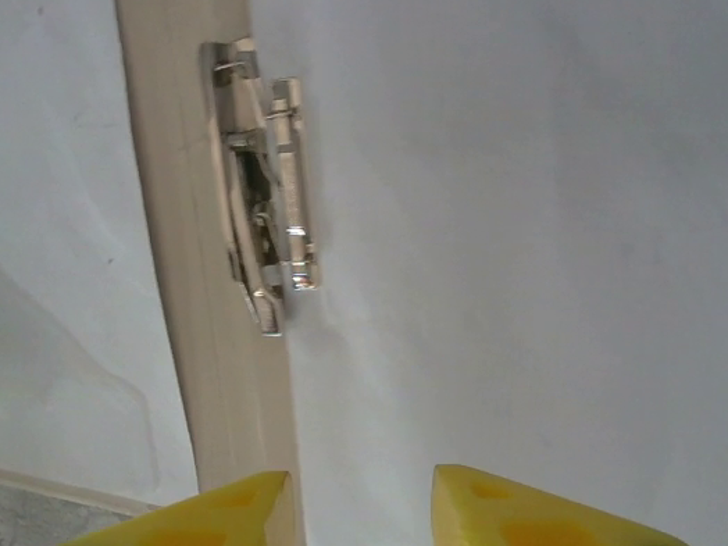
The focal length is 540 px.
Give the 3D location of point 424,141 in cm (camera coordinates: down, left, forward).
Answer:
(-4.1, -1.9, 16.9)

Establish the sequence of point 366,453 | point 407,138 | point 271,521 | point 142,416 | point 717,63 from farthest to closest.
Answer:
1. point 142,416
2. point 366,453
3. point 407,138
4. point 717,63
5. point 271,521

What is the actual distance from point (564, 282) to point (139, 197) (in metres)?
0.16

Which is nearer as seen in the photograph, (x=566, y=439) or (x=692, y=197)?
(x=692, y=197)

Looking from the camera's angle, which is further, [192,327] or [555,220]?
[192,327]

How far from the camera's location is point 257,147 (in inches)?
7.41

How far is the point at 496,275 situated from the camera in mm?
170

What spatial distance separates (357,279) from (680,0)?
0.390ft

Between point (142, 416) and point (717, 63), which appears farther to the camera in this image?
point (142, 416)

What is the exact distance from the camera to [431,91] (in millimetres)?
164

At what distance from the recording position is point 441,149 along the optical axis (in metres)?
0.17

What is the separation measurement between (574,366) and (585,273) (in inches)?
1.17

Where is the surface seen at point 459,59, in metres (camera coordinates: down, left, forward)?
(-0.062, -0.028, 0.159)

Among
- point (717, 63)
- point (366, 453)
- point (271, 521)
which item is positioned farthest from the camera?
point (366, 453)

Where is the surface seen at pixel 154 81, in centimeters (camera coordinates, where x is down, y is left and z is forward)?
(-7.0, 7.6, 19.8)

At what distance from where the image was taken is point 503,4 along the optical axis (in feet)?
0.50

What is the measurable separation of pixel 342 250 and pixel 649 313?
0.10m

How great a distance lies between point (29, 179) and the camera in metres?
0.23

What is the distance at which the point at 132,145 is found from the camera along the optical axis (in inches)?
8.21

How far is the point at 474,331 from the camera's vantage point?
0.18 meters

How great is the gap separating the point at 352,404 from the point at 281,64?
122 millimetres

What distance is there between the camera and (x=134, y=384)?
24.0 centimetres

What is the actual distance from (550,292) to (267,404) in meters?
0.12
